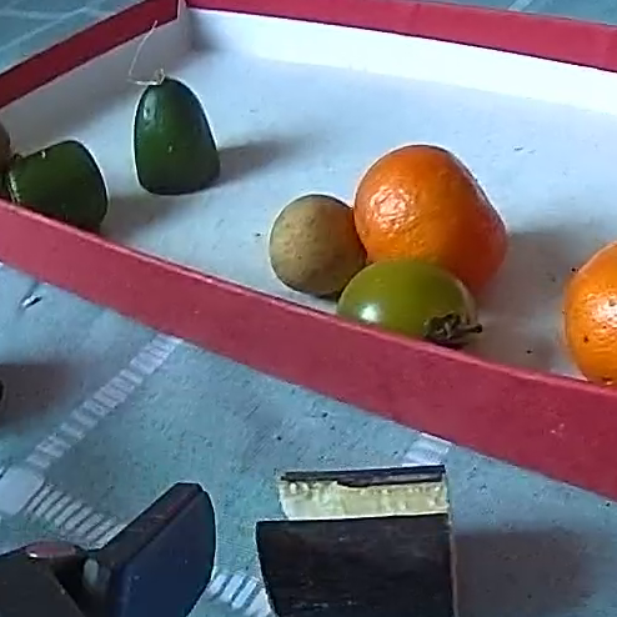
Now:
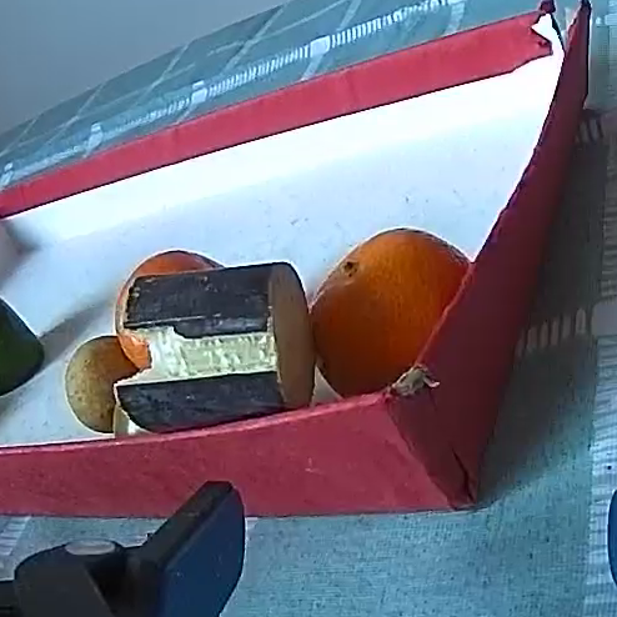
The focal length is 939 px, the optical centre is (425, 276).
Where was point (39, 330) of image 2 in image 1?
[219, 144]
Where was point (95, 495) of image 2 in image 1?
[293, 360]
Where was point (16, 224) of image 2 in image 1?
[203, 19]
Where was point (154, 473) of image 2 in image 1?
[381, 369]
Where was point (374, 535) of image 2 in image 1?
[575, 509]
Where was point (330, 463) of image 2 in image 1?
[579, 436]
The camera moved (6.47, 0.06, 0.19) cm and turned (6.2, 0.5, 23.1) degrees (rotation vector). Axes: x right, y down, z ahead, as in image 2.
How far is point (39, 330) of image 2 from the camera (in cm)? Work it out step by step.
Match in image 1: (219, 144)
Lens distortion: too large to triangulate
Depth by eye ≈ 35.8 cm
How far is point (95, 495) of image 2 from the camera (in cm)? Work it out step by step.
Match in image 1: (293, 360)
Lens distortion: too large to triangulate
Depth by eye ≈ 22.5 cm
